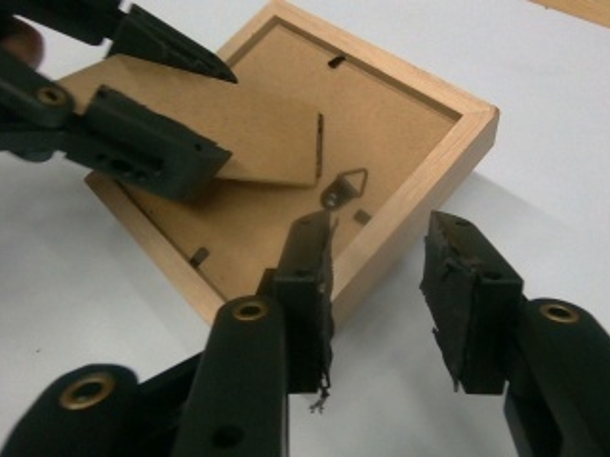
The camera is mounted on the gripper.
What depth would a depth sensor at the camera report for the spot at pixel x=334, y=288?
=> 13.1 cm
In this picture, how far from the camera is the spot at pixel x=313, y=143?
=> 15.8 cm
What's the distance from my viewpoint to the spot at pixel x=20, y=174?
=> 22.5 cm
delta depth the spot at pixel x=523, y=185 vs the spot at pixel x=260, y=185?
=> 2.9 cm
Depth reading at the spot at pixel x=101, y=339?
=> 16.7 cm
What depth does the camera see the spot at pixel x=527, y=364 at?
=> 6.5 cm
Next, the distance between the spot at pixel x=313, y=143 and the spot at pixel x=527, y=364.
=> 11.3 cm
